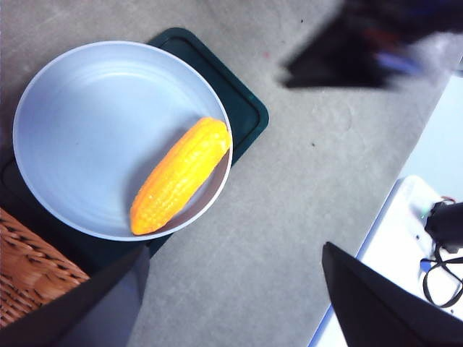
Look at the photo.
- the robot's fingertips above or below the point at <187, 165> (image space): Below
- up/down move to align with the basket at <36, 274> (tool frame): 9.1cm down
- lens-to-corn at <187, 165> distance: 30.4cm
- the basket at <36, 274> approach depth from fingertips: 10.6cm
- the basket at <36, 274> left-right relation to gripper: Left
